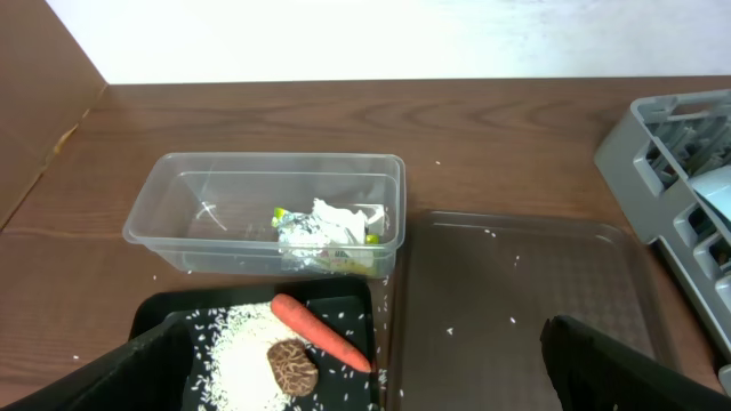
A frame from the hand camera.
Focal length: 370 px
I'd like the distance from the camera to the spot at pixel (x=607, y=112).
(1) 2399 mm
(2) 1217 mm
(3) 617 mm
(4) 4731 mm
3
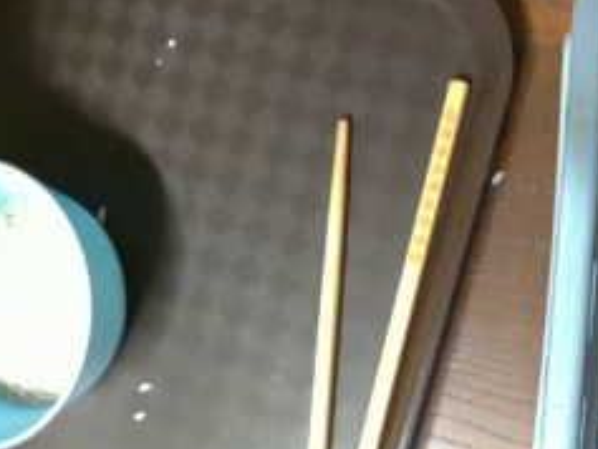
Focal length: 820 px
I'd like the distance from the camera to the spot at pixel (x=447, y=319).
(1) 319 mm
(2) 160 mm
1
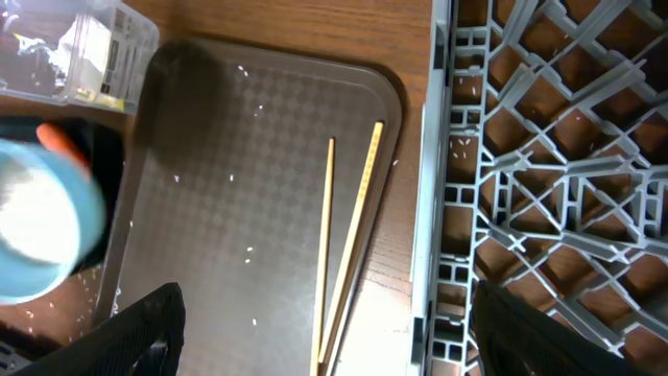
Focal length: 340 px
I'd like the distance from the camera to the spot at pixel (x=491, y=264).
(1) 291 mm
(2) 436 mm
1
